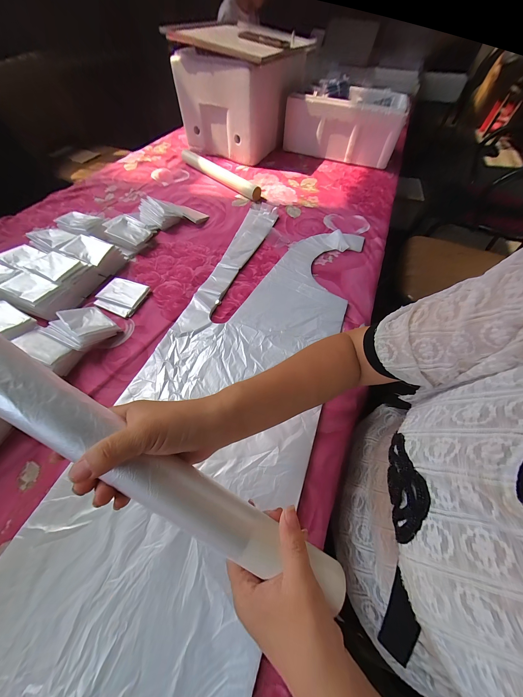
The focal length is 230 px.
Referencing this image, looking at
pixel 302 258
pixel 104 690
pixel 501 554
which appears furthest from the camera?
pixel 302 258

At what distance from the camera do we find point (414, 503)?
0.690 ft

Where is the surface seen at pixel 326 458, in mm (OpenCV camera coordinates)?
(95, 160, 332)

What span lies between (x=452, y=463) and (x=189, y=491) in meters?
0.21

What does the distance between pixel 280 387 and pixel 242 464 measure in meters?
0.16

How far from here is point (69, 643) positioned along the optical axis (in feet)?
0.75

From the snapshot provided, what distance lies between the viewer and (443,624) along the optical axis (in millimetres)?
160

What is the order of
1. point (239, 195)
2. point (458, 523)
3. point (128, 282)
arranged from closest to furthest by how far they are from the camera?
point (458, 523) < point (128, 282) < point (239, 195)

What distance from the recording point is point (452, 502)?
0.19 metres

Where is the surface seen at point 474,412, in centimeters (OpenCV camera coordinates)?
(17.1, 5.2, 18.3)

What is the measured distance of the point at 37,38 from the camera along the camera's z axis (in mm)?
1058

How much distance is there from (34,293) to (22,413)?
380mm

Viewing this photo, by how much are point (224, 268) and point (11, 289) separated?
38.9 centimetres

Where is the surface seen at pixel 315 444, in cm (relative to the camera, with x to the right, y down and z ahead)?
(8.1, 14.4, 34.0)

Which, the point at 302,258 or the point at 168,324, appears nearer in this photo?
the point at 168,324

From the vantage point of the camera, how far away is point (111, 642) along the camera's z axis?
0.757ft

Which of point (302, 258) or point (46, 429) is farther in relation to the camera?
point (302, 258)

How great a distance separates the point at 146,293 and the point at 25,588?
44.0cm

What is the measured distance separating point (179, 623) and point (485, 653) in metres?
0.27

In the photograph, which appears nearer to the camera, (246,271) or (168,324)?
(168,324)

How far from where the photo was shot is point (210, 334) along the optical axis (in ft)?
1.41

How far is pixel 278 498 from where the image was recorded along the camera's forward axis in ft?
1.00

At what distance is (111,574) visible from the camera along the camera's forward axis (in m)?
0.26
